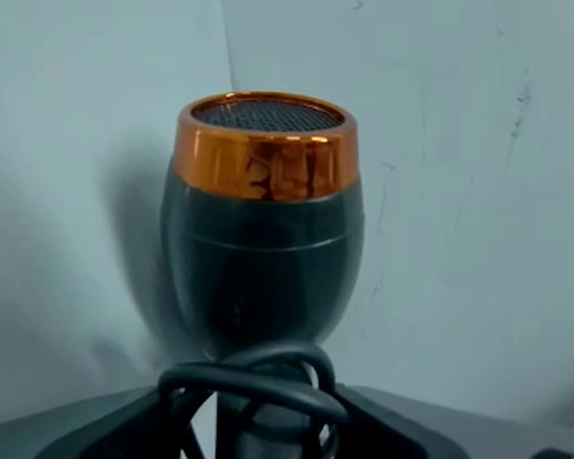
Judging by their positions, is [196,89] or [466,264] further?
[466,264]

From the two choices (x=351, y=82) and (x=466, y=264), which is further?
(x=466, y=264)

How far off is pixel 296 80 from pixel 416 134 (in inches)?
5.25

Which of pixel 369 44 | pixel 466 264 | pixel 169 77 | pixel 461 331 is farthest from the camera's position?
pixel 461 331

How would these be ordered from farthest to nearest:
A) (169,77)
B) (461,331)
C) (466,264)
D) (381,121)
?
(461,331)
(466,264)
(381,121)
(169,77)

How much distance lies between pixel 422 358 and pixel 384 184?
38.1 cm

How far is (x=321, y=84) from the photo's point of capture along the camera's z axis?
9.23 inches

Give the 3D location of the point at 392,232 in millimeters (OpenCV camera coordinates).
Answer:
(134, 2, 314)

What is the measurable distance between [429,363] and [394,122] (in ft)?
1.544

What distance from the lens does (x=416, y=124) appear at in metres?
0.248

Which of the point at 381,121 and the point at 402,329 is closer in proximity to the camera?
the point at 381,121

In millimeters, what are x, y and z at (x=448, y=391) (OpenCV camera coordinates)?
(421, 388, 513)

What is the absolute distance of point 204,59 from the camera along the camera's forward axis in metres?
0.184

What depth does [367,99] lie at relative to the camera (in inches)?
9.44

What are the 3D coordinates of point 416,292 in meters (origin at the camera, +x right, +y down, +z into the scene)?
(0.199, 0.092, 0.362)

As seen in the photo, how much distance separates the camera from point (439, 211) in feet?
0.968

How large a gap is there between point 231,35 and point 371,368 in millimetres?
580

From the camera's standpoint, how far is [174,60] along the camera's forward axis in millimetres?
153

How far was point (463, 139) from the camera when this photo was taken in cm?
25.0

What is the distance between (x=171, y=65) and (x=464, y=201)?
13.06 inches

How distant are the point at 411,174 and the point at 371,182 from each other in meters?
0.046

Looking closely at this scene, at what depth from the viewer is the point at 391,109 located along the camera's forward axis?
243 millimetres

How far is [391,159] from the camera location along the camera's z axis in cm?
26.8
